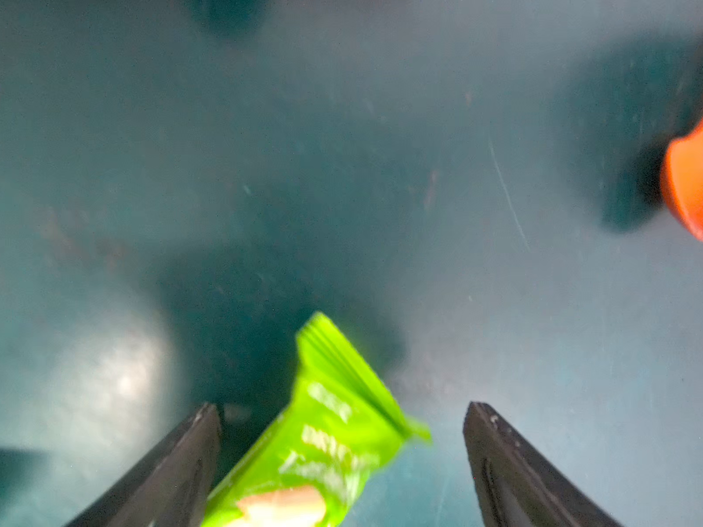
camera to the green packet at (341, 429) distance pls
Reply in plain English.
I'd estimate 8.9 cm.
